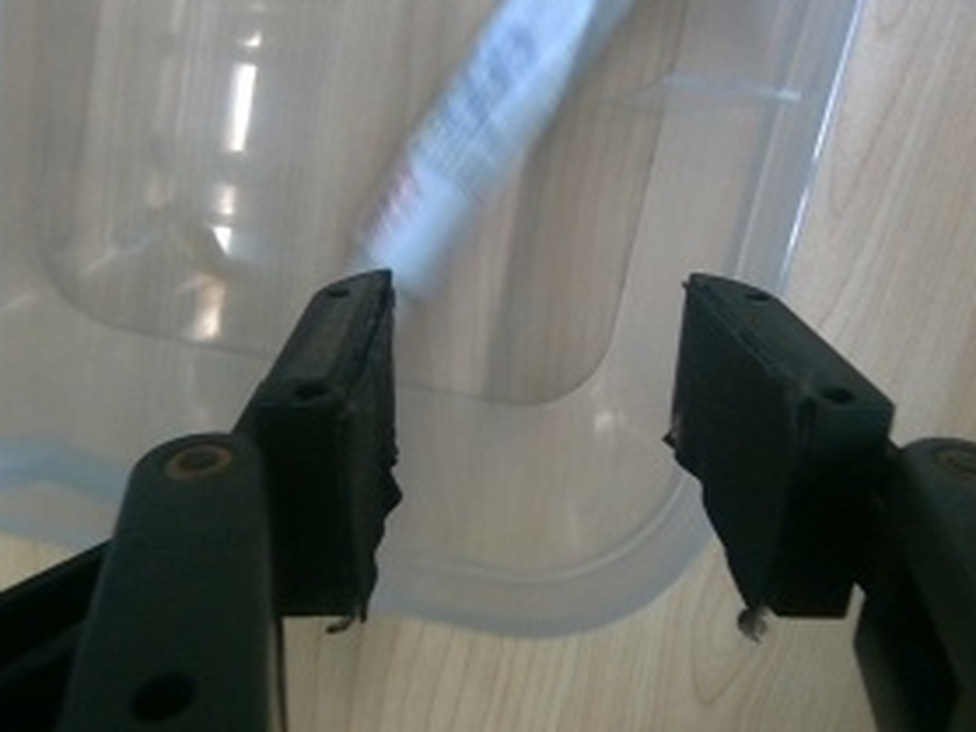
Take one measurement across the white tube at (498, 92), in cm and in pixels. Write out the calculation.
True size ≈ 2.8 cm
Endpoints: (459, 68), (546, 121)
Size in the image = √((546 - 459)² + (121 - 68)²) = 102 px
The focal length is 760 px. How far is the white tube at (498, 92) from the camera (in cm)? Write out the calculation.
Distance = focal length × true size / size in the image = 760 × 2.8 / 102 = 20.9 cm
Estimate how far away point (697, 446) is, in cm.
10.0
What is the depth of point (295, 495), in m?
0.077
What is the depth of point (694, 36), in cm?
20.7
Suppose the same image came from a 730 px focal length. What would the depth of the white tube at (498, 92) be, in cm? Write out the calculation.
Distance = focal length × true size / size in the image = 730 × 2.8 / 102 = 20.0 cm
